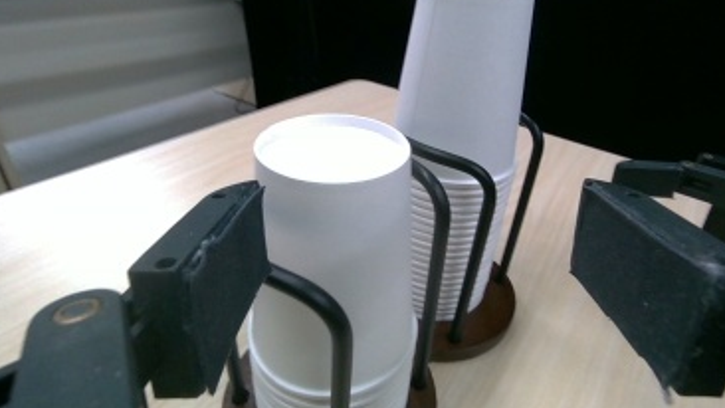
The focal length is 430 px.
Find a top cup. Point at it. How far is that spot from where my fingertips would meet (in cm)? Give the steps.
Where the fingertips would meet: pixel (415, 207), depth ≈ 11.4 cm
Top cup: pixel (460, 86), depth ≈ 19.6 cm
Forward = object depth - fingertip depth = 19.6 - 11.4 = 8.2 cm
Right of the fingertips ≈ 2.7 cm
Down from the fingertips ≈ -5.0 cm
Total distance = sqrt(forward^2 + right^2 + down^2) = sqrt(8.2^2 + 2.7^2 + (-5.0)^2) = 10.0 cm
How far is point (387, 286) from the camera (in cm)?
15.6
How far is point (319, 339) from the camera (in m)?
0.153
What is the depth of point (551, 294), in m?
0.305
